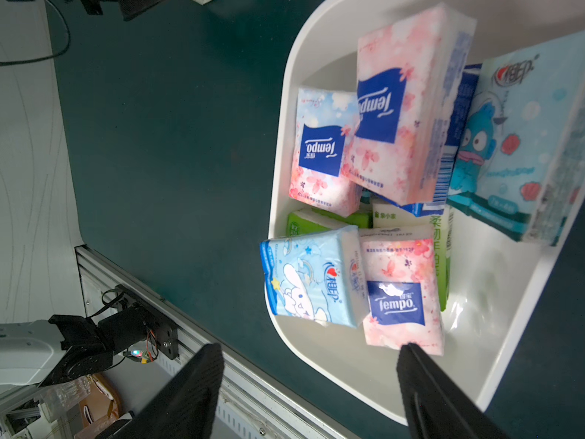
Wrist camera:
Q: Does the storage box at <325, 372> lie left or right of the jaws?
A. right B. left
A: A.
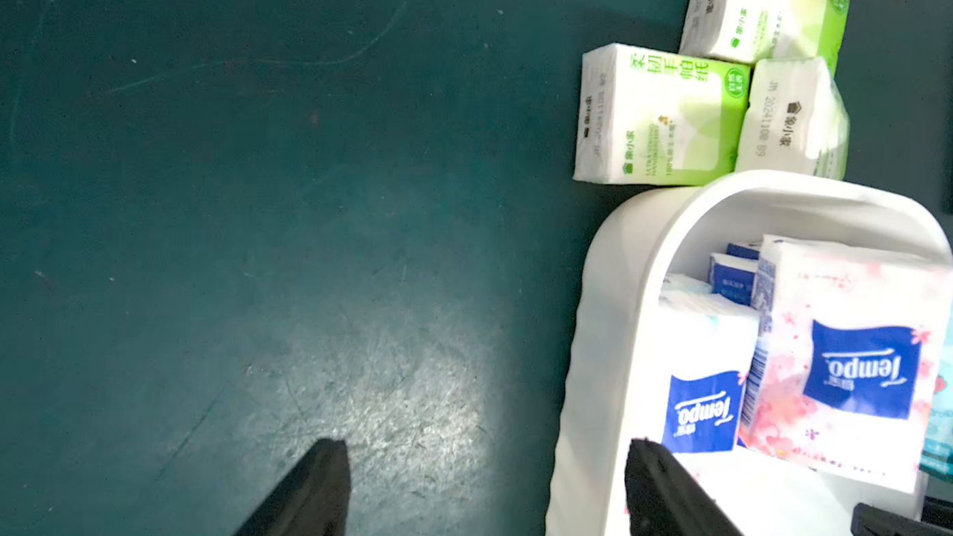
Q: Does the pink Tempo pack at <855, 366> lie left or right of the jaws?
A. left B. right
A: B.
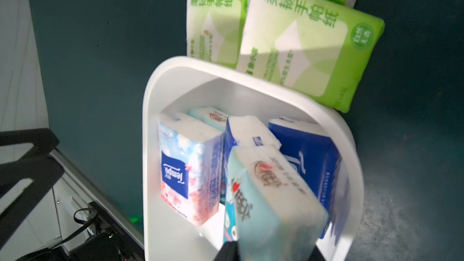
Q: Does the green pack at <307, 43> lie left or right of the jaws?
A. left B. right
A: B.
